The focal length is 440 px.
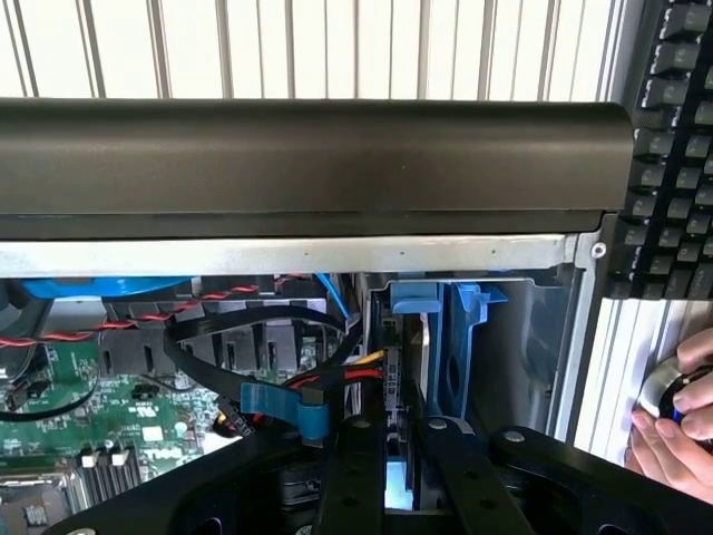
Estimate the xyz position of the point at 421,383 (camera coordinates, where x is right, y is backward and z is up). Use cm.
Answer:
(2.5, -16.8, -4.3)

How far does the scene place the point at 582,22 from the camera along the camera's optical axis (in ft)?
0.891

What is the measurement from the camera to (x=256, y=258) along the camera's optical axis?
0.129m

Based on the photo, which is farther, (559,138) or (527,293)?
(527,293)

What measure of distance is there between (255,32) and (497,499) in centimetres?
27.6

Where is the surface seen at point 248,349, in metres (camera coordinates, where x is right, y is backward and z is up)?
(-0.054, -0.220, -0.039)

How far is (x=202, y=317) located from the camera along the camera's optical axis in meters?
0.210

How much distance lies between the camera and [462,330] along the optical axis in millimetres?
189

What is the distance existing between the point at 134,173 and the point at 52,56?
21.2 cm

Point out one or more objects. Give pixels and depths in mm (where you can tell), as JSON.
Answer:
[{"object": "keyboard", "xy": [674, 144], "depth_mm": 264}, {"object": "black flat cables", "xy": [210, 375]}, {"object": "disk", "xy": [414, 369], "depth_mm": 164}]

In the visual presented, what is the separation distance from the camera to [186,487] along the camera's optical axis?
0.078 meters

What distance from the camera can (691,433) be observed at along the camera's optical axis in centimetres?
31.6

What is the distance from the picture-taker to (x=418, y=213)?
12.7 cm

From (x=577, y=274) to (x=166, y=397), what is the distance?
0.923ft

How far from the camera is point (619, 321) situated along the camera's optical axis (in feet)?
1.120

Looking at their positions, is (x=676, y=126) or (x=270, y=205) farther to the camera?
(x=676, y=126)

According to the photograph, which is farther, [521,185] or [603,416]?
[603,416]

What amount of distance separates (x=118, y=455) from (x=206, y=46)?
0.279 metres
